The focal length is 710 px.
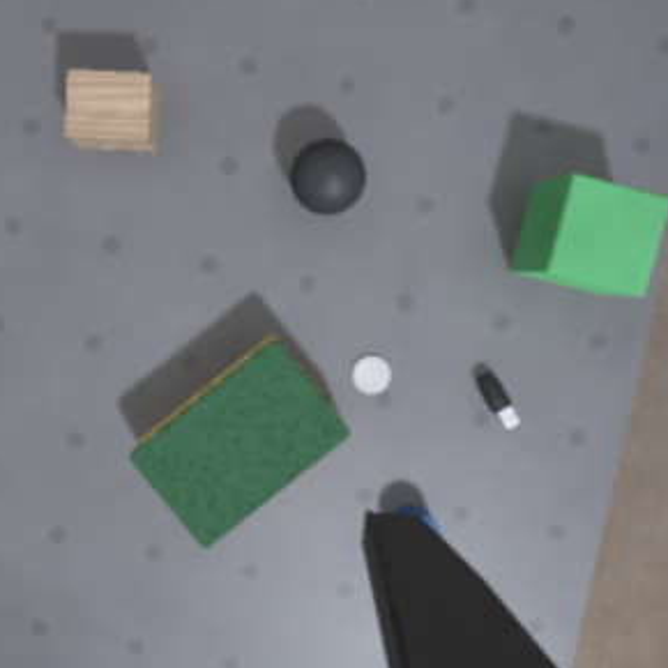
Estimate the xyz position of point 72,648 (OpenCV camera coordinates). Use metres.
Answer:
(-0.162, 0.194, 0.429)

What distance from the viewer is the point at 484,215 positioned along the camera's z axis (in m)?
0.437

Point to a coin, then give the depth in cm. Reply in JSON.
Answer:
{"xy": [372, 374], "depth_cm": 43.5}

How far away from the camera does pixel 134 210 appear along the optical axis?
1.342ft

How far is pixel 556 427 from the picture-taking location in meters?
0.455

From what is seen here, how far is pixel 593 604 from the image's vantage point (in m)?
1.112

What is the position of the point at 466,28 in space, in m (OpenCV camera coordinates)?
(0.077, -0.181, 0.425)

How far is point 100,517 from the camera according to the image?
0.424 meters

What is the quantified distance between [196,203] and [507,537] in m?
0.278

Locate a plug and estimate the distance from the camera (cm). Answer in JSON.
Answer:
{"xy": [496, 399], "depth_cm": 43.7}

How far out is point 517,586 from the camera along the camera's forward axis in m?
0.462

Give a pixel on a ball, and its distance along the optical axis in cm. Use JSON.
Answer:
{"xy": [328, 176], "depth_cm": 38.0}

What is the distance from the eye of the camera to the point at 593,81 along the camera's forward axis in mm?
438

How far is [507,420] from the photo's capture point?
44.1 centimetres

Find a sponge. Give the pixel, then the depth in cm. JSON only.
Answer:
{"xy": [238, 441], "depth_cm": 39.6}

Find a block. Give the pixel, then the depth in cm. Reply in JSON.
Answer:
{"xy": [111, 111], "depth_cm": 36.5}
